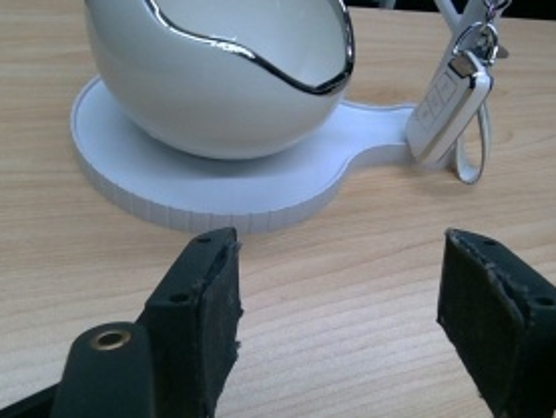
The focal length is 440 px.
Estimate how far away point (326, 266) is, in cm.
22.8
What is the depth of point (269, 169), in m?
0.25
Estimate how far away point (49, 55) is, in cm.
30.8
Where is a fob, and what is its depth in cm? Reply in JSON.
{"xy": [442, 115], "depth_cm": 25.2}
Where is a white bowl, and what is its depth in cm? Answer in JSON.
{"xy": [225, 67], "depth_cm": 17.7}
